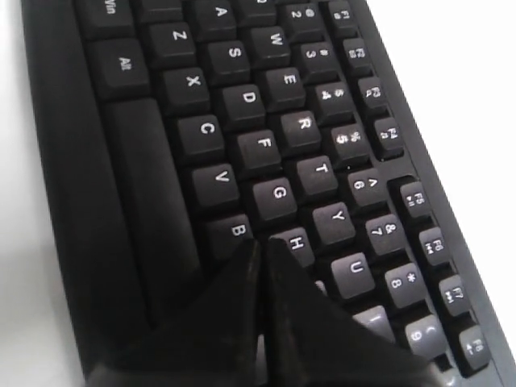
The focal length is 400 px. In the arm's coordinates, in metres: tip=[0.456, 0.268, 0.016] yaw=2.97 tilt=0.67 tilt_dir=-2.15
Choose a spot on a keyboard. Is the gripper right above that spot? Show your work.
Keyboard: pixel (206, 125)
Spot straight below the gripper: (251, 288)
Error right in the image ≈ -0.018 m
Error up in the image ≈ 0.056 m
Image right, in the arm's axes = (cos(yaw), sin(yaw)) = (cos(2.97), sin(2.97)) = (-0.985, 0.171)
Image up, in the arm's axes = (-sin(yaw), cos(yaw)) = (-0.171, -0.985)
Move = error right · image right + error up · image up = -0.018 · (-0.985, 0.171) + 0.056 · (-0.171, -0.985) = (0.008, -0.058) m
Target = tip + move = (0.456, 0.268) + (0.008, -0.058) = (0.464, 0.210) m
Distance to move = √(0.008² + (-0.058)²) = 0.059 m
Lined up (within 0.02 m)? 0.059 ≥ 0.02, so no
